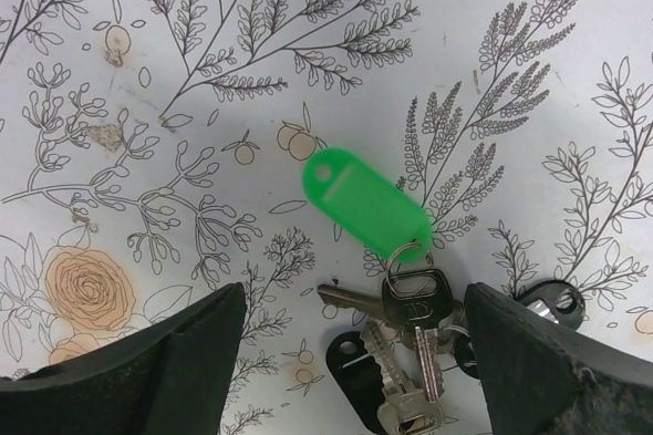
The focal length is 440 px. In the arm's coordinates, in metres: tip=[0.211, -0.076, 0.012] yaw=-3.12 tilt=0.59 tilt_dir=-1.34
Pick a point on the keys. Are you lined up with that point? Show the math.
Keys: pixel (417, 292)
Where the gripper would land: (359, 285)
Error right in the picture ≈ 0.021 m
Error up in the picture ≈ -0.001 m
Picture right, in the arm's axes = (cos(yaw), sin(yaw)) = (cos(-3.12), sin(-3.12)) = (-1.000, -0.022)
Picture up, in the arm's axes = (-sin(yaw), cos(yaw)) = (0.022, -1.000)
Move = error right * picture right + error up * picture up = 0.021 * (-1.000, -0.022) + (-0.001) * (0.022, -1.000) = (-0.021, 0.001) m
Target = tip + move = (0.211, -0.076) + (-0.021, 0.001) = (0.190, -0.075) m
Distance to move = sqrt((-0.021)^2 + 0.001^2) = 0.021 m
Lined up (within 0.02 m)? 0.021 >= 0.02, so no
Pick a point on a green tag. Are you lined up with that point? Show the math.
Green tag: pixel (363, 204)
Where the gripper would land: (359, 285)
Error right in the picture ≈ 0.002 m
Error up in the picture ≈ 0.031 m
Picture right, in the arm's axes = (cos(yaw), sin(yaw)) = (cos(-3.12), sin(-3.12)) = (-1.000, -0.022)
Picture up, in the arm's axes = (-sin(yaw), cos(yaw)) = (0.022, -1.000)
Move = error right * picture right + error up * picture up = 0.002 * (-1.000, -0.022) + 0.031 * (0.022, -1.000) = (-0.001, -0.031) m
Target = tip + move = (0.211, -0.076) + (-0.001, -0.031) = (0.210, -0.107) m
Distance to move = sqrt((-0.001)^2 + (-0.031)^2) = 0.031 m
Lined up (within 0.02 m)? 0.031 >= 0.02, so no
